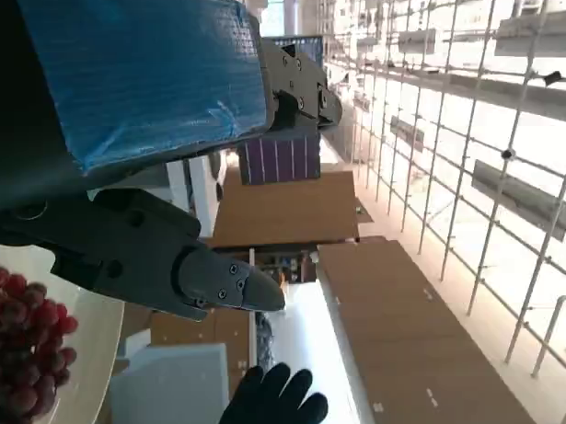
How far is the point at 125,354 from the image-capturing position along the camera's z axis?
93.6cm

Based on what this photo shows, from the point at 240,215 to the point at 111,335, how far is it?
2.510 m

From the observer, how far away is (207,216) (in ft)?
4.458

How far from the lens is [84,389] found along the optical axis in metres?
0.387

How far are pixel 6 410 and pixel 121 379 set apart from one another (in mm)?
769

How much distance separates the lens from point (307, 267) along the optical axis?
9.332 feet

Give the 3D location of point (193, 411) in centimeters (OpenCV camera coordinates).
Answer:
(-23.8, 53.3, 94.4)

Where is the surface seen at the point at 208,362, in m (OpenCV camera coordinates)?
(-0.204, 0.414, 0.977)

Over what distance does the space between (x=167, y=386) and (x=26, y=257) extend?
29.69 inches

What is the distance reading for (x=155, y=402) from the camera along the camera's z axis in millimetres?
947

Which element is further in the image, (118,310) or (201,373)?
(201,373)

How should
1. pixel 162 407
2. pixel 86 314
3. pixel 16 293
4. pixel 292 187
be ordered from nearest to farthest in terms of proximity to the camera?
1. pixel 16 293
2. pixel 86 314
3. pixel 162 407
4. pixel 292 187

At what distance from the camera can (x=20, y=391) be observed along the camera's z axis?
11.41 inches

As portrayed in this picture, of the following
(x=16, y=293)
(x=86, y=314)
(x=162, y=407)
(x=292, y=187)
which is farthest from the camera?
(x=292, y=187)

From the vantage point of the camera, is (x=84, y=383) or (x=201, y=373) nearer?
(x=84, y=383)

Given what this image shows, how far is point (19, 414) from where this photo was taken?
0.291 meters

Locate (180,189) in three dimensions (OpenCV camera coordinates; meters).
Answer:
(-0.378, -0.081, 1.332)

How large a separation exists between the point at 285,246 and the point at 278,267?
7.20 inches

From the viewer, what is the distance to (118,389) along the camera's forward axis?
3.145ft

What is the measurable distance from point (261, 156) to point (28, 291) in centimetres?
116.5

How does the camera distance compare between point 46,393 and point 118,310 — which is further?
point 118,310

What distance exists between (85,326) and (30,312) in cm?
12.2

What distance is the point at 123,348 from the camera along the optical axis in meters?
0.924
